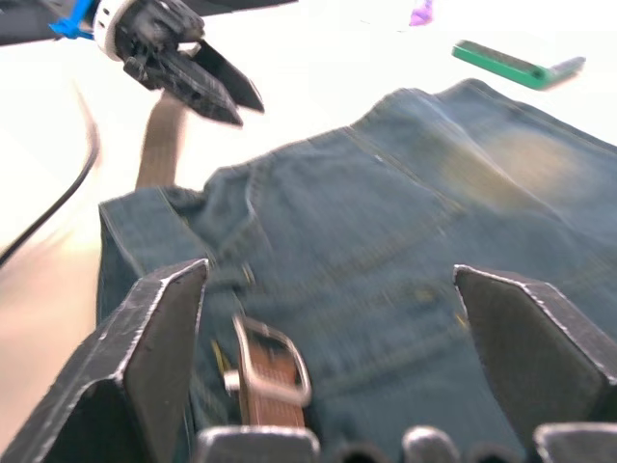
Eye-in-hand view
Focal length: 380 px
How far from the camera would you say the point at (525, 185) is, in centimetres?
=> approximately 31.0 centimetres
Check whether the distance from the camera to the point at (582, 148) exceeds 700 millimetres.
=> no
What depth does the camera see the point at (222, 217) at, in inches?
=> approximately 10.3 inches
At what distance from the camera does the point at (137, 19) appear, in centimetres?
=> approximately 27.3 centimetres
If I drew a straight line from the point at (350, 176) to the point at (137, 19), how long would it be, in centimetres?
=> approximately 19.8 centimetres
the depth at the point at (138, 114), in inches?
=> approximately 15.0 inches
